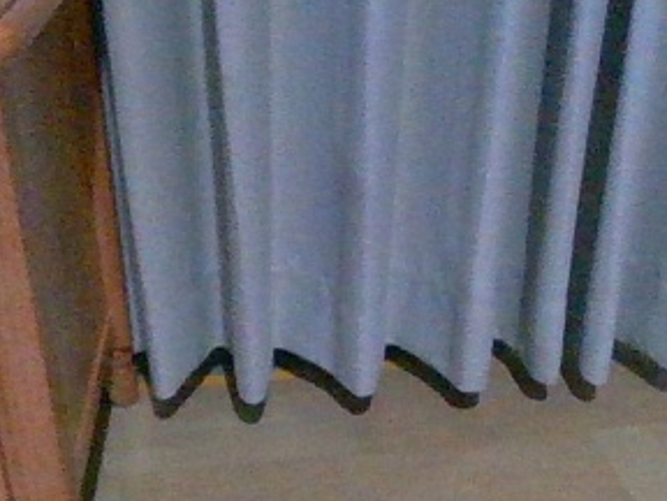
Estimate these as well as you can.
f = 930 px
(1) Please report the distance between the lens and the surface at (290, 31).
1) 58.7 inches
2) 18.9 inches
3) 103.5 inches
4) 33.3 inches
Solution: 4
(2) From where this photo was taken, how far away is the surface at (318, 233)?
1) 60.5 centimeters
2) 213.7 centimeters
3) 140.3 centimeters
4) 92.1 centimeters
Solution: 4
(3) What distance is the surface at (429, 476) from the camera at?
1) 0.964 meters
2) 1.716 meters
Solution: 1
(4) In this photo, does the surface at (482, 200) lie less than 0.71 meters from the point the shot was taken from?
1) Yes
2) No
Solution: 2
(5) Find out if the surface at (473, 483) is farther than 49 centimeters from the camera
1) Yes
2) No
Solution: 1
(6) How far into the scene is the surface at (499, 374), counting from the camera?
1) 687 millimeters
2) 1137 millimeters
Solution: 2
